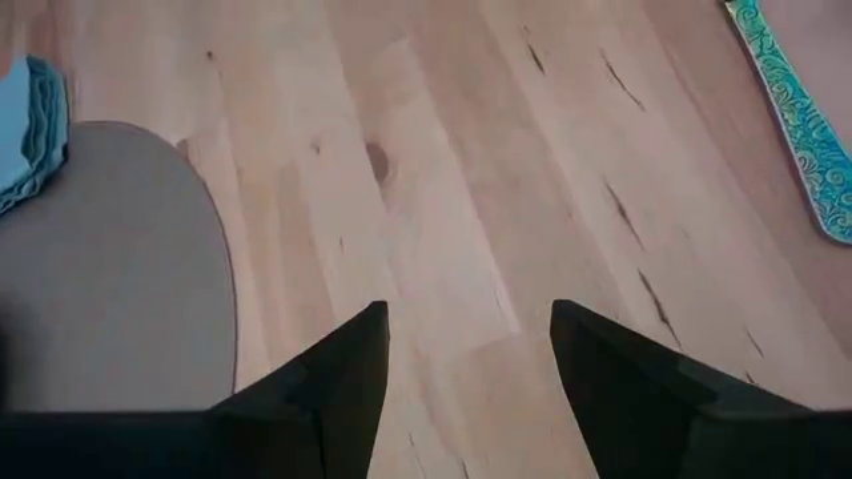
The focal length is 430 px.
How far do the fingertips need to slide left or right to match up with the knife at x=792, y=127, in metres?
right 0.137
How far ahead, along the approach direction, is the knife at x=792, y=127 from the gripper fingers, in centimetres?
8.3
